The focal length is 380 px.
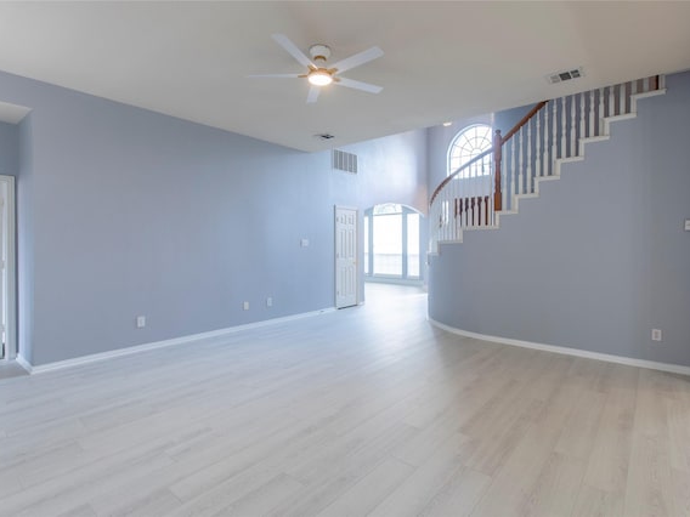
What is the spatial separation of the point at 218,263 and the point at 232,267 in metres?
0.25

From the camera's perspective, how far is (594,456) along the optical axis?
229 cm

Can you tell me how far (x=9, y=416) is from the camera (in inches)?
116

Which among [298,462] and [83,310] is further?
[83,310]

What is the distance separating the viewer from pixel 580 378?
3.63m

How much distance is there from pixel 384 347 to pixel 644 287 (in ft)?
9.54

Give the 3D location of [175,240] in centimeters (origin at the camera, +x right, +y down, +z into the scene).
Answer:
(-224, -23, 498)

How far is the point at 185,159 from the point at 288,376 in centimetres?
325

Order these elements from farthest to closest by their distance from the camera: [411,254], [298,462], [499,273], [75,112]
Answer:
[411,254] → [499,273] → [75,112] → [298,462]

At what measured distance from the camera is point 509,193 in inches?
210

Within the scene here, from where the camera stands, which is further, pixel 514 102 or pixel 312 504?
pixel 514 102

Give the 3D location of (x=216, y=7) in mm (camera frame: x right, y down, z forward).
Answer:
(-915, -1792, 2685)

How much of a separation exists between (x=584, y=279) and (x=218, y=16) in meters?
4.47

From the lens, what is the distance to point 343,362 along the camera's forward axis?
422 cm

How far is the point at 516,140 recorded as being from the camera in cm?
503

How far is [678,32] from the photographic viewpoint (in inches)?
116

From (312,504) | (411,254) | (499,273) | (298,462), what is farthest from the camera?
(411,254)

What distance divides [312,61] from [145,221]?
293 centimetres

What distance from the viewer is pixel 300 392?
3361 millimetres

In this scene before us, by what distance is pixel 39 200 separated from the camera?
3925 mm

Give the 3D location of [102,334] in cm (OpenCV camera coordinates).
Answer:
(-279, 87, 433)

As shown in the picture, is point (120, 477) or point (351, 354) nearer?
point (120, 477)

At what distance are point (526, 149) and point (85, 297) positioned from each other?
5.69 meters
